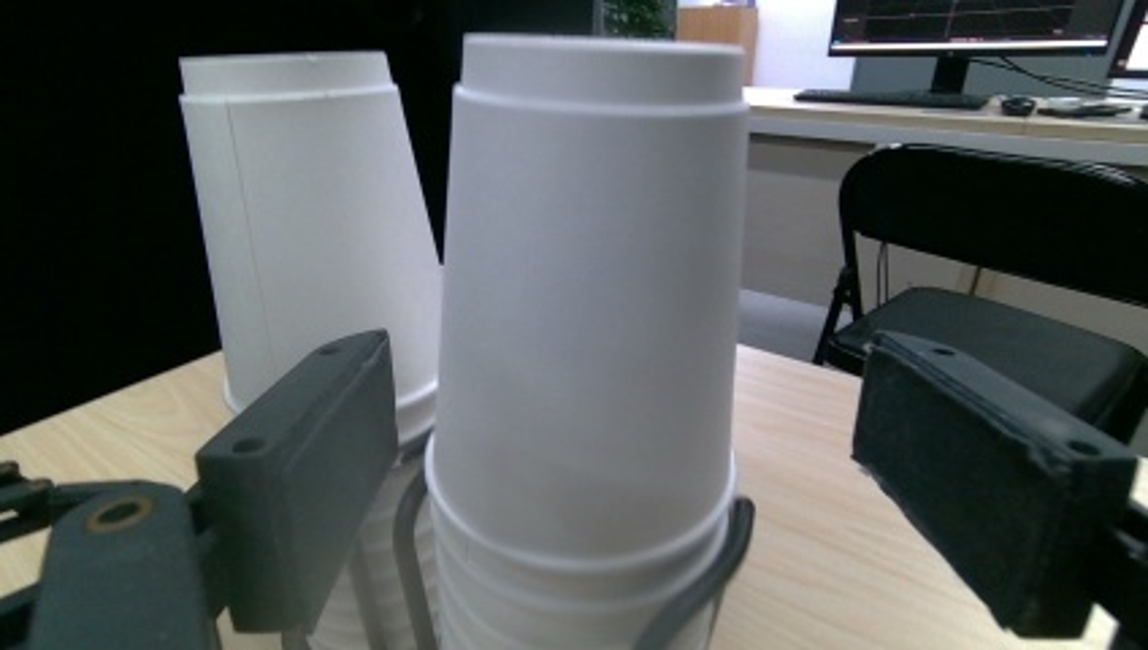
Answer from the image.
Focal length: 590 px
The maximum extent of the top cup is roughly 0.109 m.
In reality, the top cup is 0.063 m wide.
